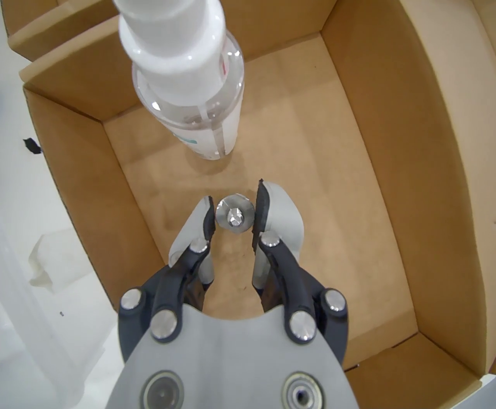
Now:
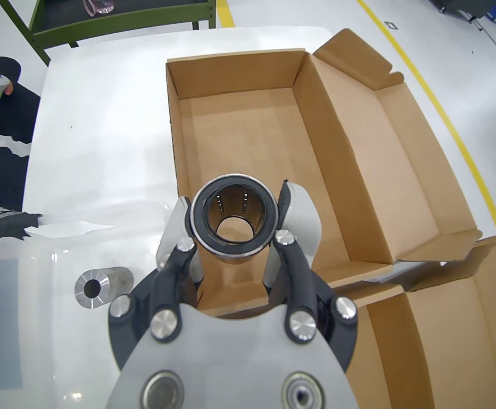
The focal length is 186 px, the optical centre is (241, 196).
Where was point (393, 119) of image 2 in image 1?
out of view
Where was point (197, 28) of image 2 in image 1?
out of view
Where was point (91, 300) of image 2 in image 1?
out of view
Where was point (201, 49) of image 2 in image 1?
out of view
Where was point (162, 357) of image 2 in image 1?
on the gripper
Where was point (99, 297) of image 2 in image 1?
out of view
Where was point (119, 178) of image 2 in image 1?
out of view
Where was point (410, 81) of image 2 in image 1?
out of view
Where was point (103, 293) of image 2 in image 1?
out of view
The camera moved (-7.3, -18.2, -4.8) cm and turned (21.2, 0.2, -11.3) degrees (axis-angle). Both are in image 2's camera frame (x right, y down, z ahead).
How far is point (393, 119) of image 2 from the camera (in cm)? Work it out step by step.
Match in image 1: out of view, so can't triangulate
Estimated depth ≈ 33.4 cm
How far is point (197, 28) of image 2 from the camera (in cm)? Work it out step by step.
Match in image 1: out of view, so can't triangulate
Estimated depth ≈ 99.6 cm
